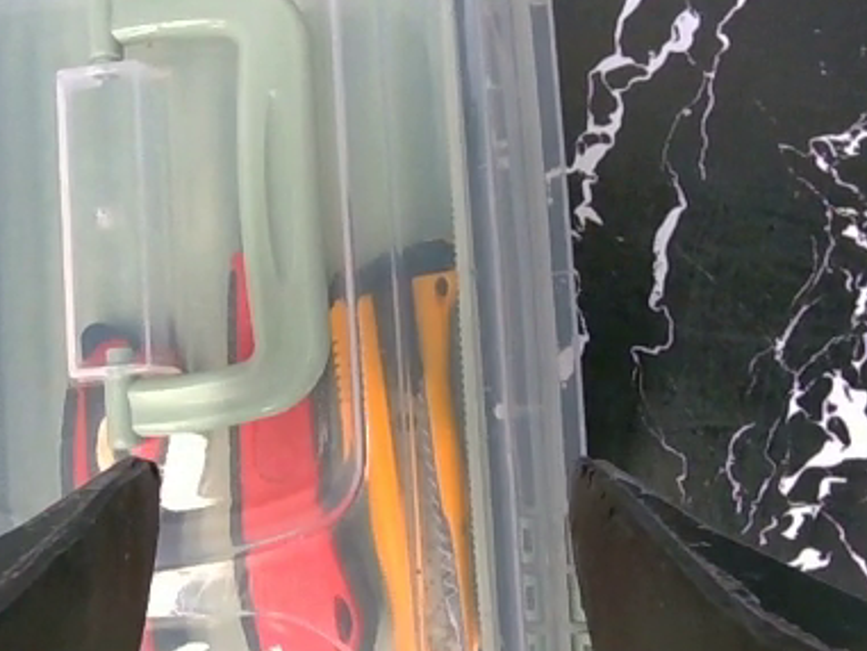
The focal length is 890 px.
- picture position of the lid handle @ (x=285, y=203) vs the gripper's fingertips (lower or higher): higher
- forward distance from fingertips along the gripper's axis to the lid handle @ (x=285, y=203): 9.3 cm
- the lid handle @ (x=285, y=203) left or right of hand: left
